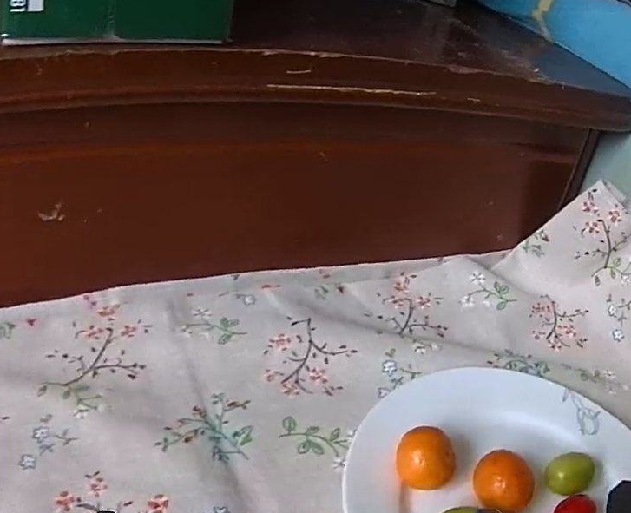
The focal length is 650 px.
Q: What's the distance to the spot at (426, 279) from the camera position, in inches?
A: About 18.3 inches.
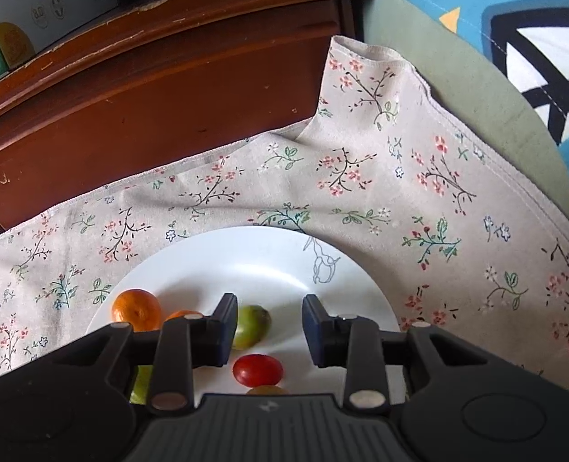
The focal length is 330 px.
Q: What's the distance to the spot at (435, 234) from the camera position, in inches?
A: About 8.6 inches.
